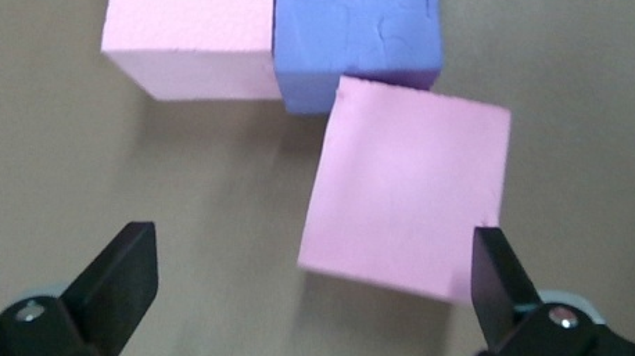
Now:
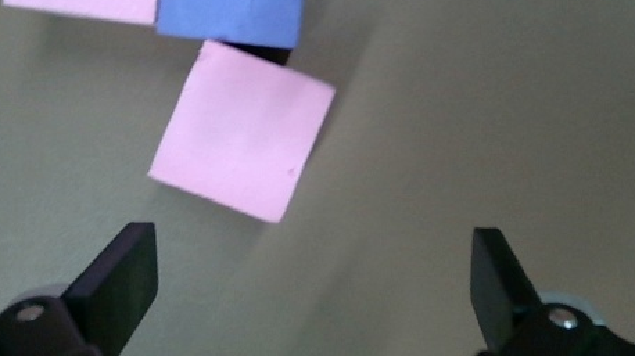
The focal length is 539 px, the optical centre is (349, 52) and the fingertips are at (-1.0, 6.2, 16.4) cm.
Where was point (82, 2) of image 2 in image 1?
[189, 37]
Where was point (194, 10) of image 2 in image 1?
[316, 41]
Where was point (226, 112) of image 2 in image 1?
[384, 161]
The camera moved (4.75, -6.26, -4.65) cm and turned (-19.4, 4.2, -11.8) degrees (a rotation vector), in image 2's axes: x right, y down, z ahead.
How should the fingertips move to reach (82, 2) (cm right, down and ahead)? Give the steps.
In image 1: (189, 37)
Lens distortion: small
Corrected for the turn = (189, 37) rotated by (19.4, -4.2, 11.8) degrees = (157, -198)
Shift in y = -198 - 2 = -200 px
Pixels from centre = -198 - 52 = -250 px
Depth = (focal length * move down - pixels from centre * move ahead) / shift = (539 * (-6.26) - (-250) * (-4.65)) / (-200) = (-3374.14 - 1162.5) / (-200) = -4536.64 / (-200) = 22.7 cm
Right of the camera = (x - centre x) * depth / focal length = (82 - 349) * 22.7 / 539 = -11.2 cm
Down from the camera = (y - centre y) * depth / focal length = (2 - 52) * 22.7 / 539 = -2.1 cm
Offset = (right, down, depth) - fingertips = (-11.2, -2.1, 22.7) - (-1.0, 6.2, 16.4) = (-10.2, -8.3, 6.3) cm
Between the fingers? no
